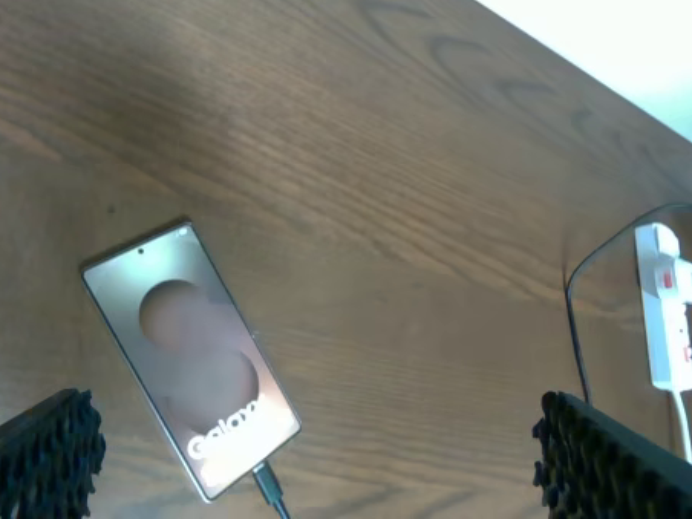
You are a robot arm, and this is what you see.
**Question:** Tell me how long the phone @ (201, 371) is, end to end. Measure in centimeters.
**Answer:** Around 16.2 cm, longest side.

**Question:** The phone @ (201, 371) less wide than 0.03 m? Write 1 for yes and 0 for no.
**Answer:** 0

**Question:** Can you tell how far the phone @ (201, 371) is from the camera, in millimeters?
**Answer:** About 317 mm.

